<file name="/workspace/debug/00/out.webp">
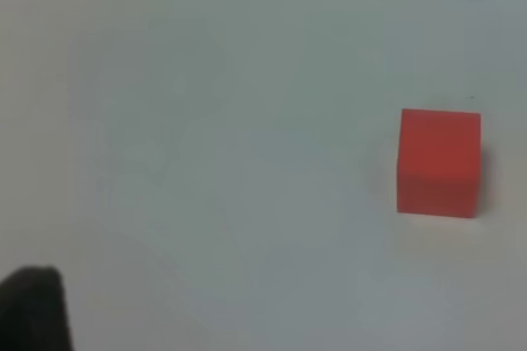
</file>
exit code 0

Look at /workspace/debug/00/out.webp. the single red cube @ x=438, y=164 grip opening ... 41 mm
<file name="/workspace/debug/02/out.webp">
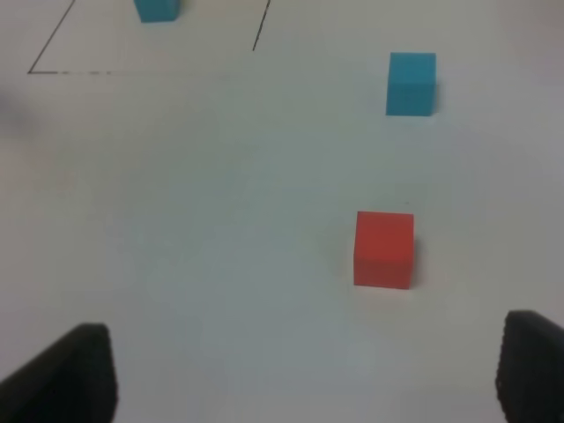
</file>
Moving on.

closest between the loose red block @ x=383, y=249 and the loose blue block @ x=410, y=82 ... the loose red block
